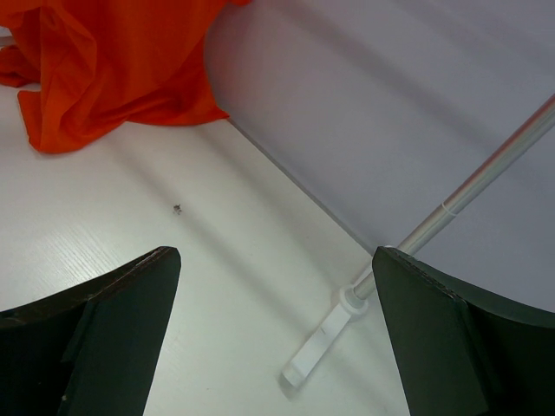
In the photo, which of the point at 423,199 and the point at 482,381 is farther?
the point at 423,199

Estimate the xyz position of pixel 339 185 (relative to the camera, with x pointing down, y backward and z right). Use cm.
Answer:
(-4.5, -70.7, 13.4)

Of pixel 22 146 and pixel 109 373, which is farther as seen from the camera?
pixel 22 146

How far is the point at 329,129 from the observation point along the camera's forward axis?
2.196 ft

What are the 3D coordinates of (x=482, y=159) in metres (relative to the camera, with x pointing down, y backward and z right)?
(-0.075, -0.543, 0.334)

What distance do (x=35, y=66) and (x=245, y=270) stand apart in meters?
0.483

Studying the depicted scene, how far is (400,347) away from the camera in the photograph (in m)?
0.117

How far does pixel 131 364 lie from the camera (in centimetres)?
10.4

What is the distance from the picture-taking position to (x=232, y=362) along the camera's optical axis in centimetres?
44.3

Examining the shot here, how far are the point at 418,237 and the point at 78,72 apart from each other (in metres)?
0.543

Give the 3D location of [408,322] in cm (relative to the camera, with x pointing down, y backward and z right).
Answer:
(3.7, -11.0, 4.3)

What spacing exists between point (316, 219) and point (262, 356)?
0.993 ft

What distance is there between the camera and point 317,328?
1.718ft

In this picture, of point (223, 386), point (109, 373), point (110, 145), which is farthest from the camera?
point (110, 145)

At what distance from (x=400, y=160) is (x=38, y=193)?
57.9cm

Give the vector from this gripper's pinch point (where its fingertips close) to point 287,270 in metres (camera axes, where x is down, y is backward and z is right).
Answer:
(0.087, -0.425, 0.022)

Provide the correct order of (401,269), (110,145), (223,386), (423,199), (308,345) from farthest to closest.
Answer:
(423,199), (110,145), (308,345), (223,386), (401,269)

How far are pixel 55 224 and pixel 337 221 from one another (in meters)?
0.514

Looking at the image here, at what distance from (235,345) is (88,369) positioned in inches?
15.98

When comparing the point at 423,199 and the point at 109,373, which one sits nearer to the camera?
the point at 109,373

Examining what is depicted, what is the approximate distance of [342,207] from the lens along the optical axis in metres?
0.726

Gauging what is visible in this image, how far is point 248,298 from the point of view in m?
0.511

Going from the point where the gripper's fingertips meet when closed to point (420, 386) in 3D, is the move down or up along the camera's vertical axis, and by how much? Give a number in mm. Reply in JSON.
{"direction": "down", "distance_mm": 33}

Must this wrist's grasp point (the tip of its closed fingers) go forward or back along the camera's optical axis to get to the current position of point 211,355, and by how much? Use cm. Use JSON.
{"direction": "forward", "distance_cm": 28.8}

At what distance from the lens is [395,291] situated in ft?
0.401

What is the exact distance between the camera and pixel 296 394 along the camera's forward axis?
0.450 metres

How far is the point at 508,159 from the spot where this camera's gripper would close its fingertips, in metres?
0.328
